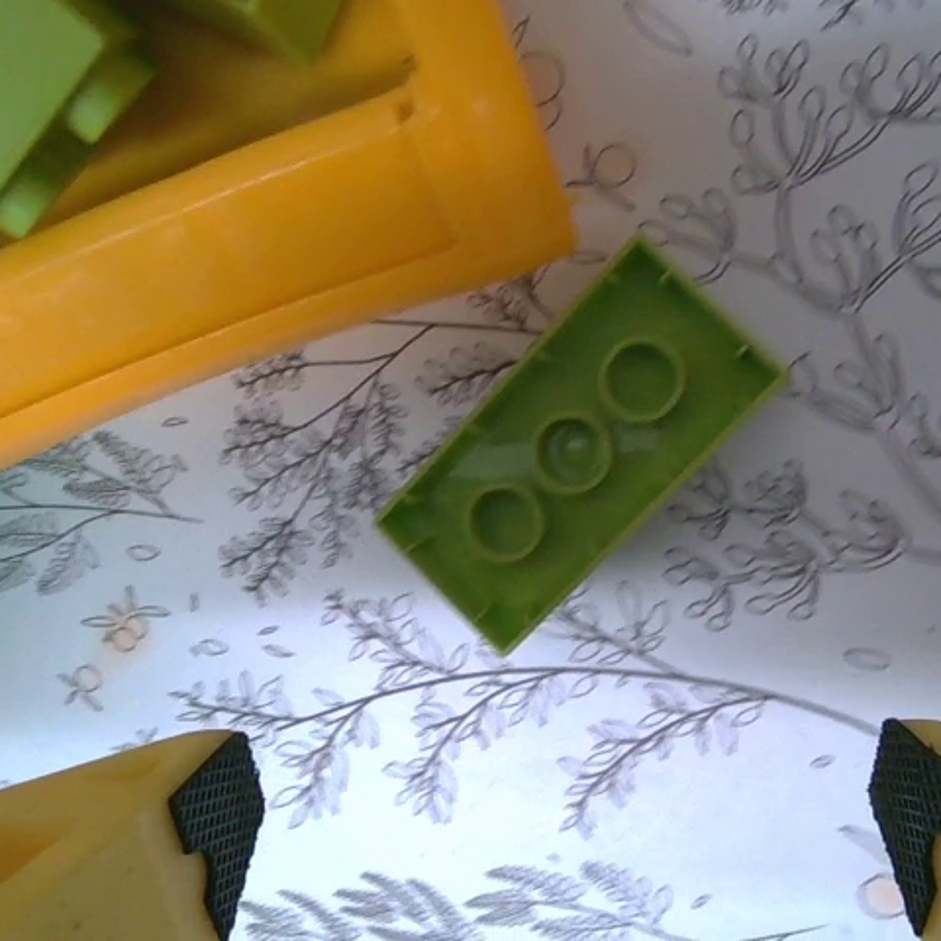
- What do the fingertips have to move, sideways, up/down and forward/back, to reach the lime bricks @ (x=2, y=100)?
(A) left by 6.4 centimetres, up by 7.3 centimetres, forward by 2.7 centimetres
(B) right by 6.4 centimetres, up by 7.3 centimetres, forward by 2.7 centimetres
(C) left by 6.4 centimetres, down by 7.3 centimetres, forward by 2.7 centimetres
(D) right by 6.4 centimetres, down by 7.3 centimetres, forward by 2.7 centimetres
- (A)
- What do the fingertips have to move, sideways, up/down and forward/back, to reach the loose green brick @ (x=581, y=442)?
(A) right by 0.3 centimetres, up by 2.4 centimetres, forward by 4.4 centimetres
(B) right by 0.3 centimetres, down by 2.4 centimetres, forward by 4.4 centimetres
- (A)
